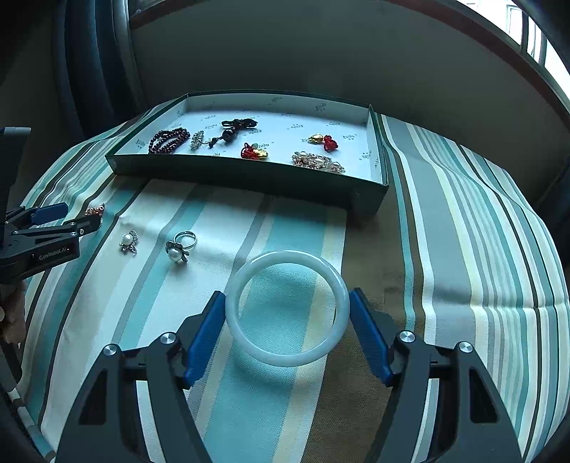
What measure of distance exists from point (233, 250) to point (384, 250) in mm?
119

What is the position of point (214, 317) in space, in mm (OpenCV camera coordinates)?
(-36, 39, 98)

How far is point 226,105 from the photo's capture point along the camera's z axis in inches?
12.85

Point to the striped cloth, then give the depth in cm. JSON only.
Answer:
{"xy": [463, 232], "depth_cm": 17.9}

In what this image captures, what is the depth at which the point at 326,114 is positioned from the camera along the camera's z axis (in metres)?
0.308

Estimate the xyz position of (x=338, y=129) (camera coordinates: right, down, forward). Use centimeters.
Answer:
(7.3, -15.9, 28.3)

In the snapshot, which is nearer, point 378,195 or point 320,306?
point 320,306

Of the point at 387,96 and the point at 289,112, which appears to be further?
the point at 387,96

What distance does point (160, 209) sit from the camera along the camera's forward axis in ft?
0.614

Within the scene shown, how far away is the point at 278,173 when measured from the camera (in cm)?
17.6

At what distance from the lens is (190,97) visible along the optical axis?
322mm

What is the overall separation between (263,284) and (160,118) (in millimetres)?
334

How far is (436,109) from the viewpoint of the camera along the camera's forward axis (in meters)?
0.502

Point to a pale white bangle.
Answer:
[286,358]

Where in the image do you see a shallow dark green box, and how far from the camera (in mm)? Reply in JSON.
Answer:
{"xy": [249, 178], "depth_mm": 189}

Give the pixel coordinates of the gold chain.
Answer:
(94, 211)

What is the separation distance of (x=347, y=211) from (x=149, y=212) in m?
0.190

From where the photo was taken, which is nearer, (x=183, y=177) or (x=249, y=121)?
(x=183, y=177)

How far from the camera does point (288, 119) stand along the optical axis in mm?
298

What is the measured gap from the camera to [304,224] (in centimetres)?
17.8

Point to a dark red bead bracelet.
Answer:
(169, 140)

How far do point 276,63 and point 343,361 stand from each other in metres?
0.764
